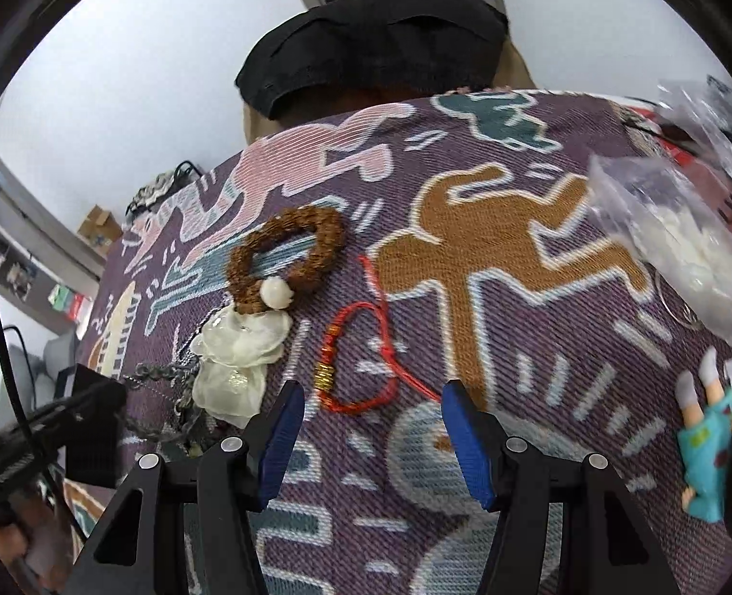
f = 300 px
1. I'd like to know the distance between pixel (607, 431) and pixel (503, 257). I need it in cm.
They're about 11.0 centimeters apart.
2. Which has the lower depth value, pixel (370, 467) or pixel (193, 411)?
Pixel (370, 467) is in front.
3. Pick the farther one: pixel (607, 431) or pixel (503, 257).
The more distant is pixel (503, 257).
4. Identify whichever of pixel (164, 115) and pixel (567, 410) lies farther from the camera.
Probably pixel (164, 115).
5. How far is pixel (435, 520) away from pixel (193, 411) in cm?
Roughly 17.2 centimeters in a straight line.
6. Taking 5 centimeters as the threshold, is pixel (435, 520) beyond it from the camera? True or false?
true
